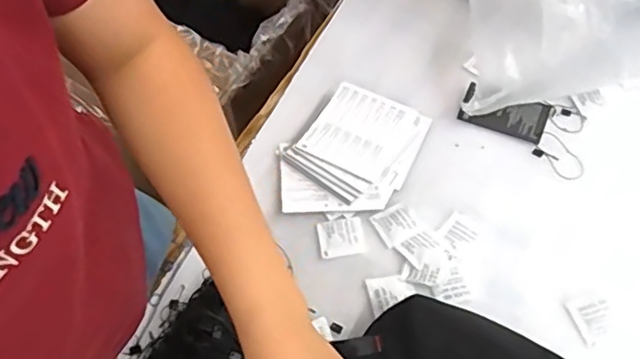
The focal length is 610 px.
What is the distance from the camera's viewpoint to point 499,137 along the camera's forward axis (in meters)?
0.646

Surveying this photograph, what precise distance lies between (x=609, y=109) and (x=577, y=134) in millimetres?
61

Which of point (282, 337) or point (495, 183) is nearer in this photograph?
point (282, 337)

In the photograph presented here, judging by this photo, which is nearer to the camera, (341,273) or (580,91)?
(341,273)

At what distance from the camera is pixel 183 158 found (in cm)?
38.8

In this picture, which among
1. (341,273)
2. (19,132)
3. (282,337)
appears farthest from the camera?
(341,273)

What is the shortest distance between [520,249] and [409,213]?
109mm

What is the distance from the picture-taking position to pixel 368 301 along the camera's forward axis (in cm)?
54.6

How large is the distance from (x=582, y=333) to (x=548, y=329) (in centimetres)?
2.8

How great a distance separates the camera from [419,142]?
63.6cm

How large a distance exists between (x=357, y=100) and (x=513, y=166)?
0.178m

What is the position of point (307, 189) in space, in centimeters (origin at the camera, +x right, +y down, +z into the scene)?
(-1.3, 1.0, 60.3)

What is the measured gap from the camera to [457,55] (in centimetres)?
70.5

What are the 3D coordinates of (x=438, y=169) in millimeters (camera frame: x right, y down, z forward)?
(122, -11, 625)

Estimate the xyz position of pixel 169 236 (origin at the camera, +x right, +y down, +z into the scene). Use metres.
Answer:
(-0.142, 0.053, 0.570)

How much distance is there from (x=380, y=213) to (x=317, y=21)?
0.497 m

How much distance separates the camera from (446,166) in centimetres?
62.9

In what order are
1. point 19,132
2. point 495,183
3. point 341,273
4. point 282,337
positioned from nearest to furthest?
point 19,132, point 282,337, point 341,273, point 495,183

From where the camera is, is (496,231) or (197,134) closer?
(197,134)

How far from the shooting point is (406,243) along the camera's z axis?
0.572 meters

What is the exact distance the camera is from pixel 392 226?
584 mm

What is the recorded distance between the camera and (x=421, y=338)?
49.6cm

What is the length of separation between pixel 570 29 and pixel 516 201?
174mm
